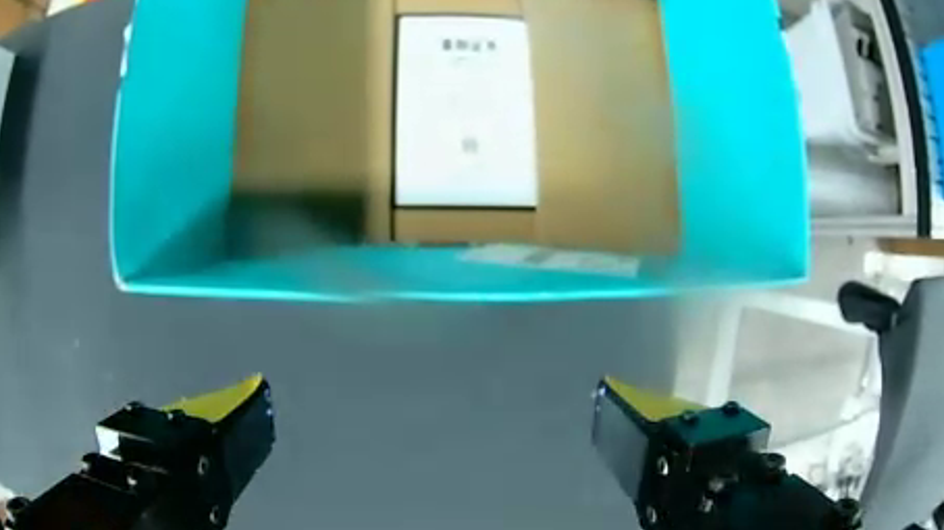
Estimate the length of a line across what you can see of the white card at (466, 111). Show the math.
Physical size ≈ 11.1 cm
Edge pixels: (395, 110), (532, 112)
Size in the image = √((532 − 395)² + (112 − 110)²) = 137 px
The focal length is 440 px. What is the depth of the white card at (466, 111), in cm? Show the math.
Depth = focal length × physical size ÷ size in the image = 440 × 11.1 ÷ 137 = 35.6 cm
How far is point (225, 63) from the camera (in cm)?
31.3
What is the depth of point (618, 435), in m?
0.100
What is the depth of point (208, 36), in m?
0.279
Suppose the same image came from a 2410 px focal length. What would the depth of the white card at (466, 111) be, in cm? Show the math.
Depth = focal length × physical size ÷ size in the image = 2410 × 11.1 ÷ 137 = 195.3 cm
